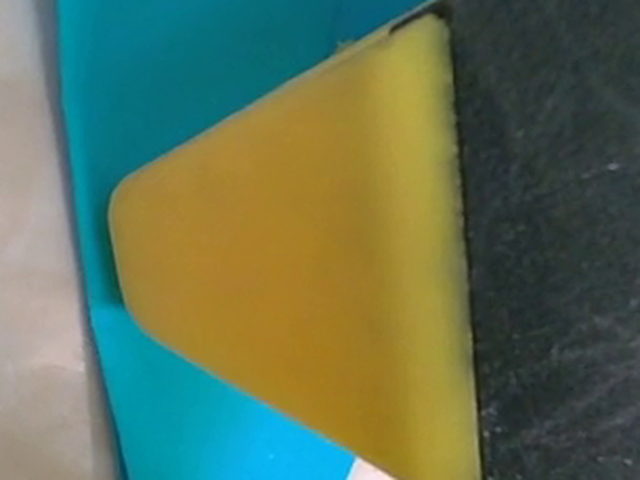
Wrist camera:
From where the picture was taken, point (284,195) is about 6.4 cm away.
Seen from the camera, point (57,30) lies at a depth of 8.1 cm.
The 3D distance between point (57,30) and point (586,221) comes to 5.4 cm.
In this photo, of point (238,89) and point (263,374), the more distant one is point (238,89).
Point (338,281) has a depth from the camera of 6.1 cm.
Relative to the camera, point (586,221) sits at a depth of 5.3 cm.
